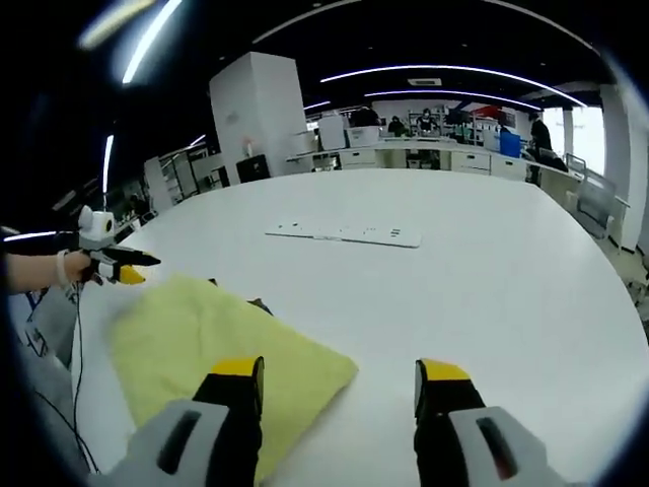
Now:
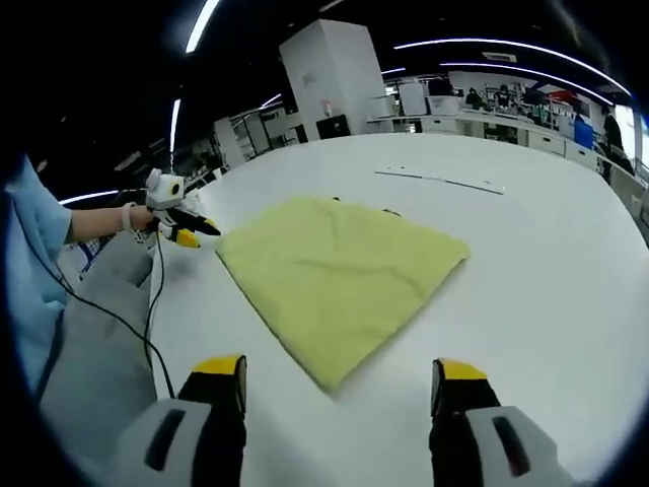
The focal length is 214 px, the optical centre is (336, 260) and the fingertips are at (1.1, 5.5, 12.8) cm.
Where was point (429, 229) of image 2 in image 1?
[300, 335]
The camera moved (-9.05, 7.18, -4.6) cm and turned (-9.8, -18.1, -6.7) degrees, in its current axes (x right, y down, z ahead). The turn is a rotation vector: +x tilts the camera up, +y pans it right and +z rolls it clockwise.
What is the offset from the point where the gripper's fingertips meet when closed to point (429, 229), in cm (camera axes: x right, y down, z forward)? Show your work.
Match in image 1: (300, 335)
Lens distortion: too large to triangulate
Depth by eye ~ 23.9 cm
Right of the camera ~ 11.2 cm
Down from the camera ~ -3.7 cm
From the fingertips = (right, down, depth) - fingertips = (11.2, -3.7, 23.9) - (1.1, 5.5, 12.8) = (10.1, -9.2, 11.1) cm
Is that point where the fingertips would close? no
